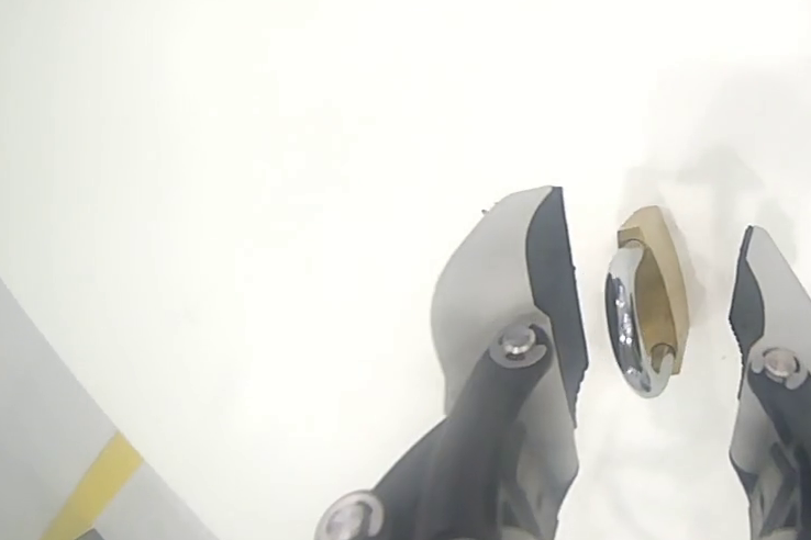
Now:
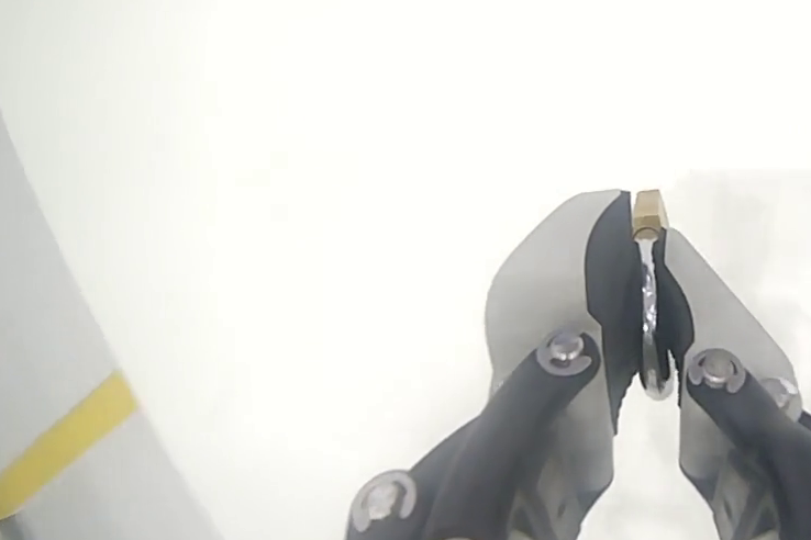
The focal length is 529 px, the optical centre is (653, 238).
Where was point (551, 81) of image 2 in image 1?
[447, 0]
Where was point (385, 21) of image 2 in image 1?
out of view
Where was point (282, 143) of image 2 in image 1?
[184, 125]
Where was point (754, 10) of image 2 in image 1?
out of view
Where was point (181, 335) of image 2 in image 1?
[140, 345]
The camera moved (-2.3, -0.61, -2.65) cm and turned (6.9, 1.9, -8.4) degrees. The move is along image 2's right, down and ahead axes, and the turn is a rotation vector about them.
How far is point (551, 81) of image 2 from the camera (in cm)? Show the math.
Match in image 1: (447, 0)
Lens distortion: small
With the camera's turn undone = (447, 0) rotated by (-6.9, -1.9, 8.4) degrees = (468, 43)
Disparity in x = 468 - 551 = -83 px
Pixels from centre = 468 - 653 = -185 px
Depth = (focal length × move right - pixels from centre × move ahead) / disparity = (529 × (-2.3) - (-185) × (-2.65)) / (-83) = (-1216.7 - 490.25) / (-83) = -1706.95 / (-83) = 20.6 cm
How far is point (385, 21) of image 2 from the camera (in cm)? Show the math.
Match in image 1: out of view, so can't triangulate
Depth by eye ≈ 21.3 cm
